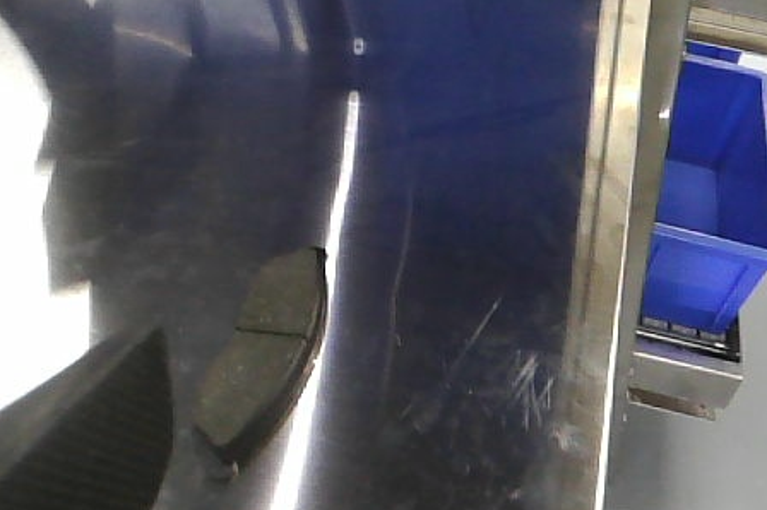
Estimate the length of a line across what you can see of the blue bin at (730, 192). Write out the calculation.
Physical span ≈ 36.8 cm
Opposite edges: (709, 329), (750, 70)
Apparent span = √((750 − 709)² + (329 − 70)²) = 262 px
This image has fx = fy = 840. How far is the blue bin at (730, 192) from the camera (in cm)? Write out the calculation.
Distance = focal length × physical span / apparent span = 840 × 36.8 / 262 = 118.0 cm
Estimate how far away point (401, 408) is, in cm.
35.2
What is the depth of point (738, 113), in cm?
121.5
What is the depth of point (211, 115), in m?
0.49
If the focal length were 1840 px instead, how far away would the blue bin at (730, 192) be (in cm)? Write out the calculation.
Distance = focal length × physical span / apparent span = 1840 × 36.8 / 262 = 258.4 cm
